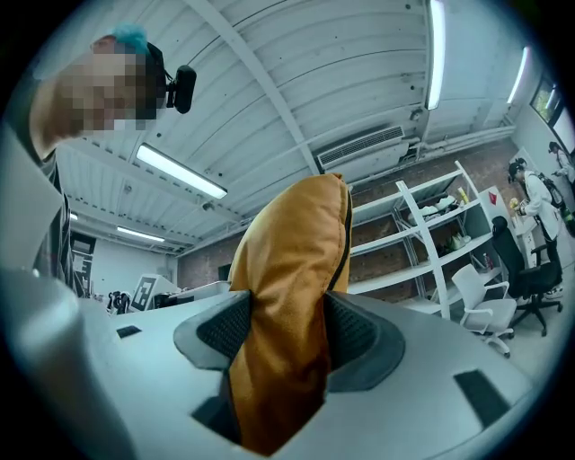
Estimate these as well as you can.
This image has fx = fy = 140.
Which object lies further away from the lens, the surface at <394, 278> or the surface at <396, 248>? Answer: The surface at <396, 248>
I'm trying to figure out if the surface at <290, 101> or the surface at <375, 168> is closer to the camera. Which? Answer: The surface at <290, 101>
Is the surface at <189, 127> more than 200 centimetres from where the picture was taken? Answer: No
Which is at less depth: the surface at <189, 214> or the surface at <355, 293>? Answer: The surface at <355, 293>
How long would a straight line from the surface at <375, 168> to the surface at <396, 248> be? No need to be exact. Write numbers in words. Answer: One hundred twenty-four centimetres
Please compute the straight-line distance between the surface at <394, 278> and the surface at <189, 127>. No need to be exact. Write numbers in words. Answer: Two hundred sixty-four centimetres
Based on this photo, what's the distance between the surface at <290, 101> and the surface at <355, 293>? No need to be exact. Write numbers in words. Answer: Two hundred eight centimetres
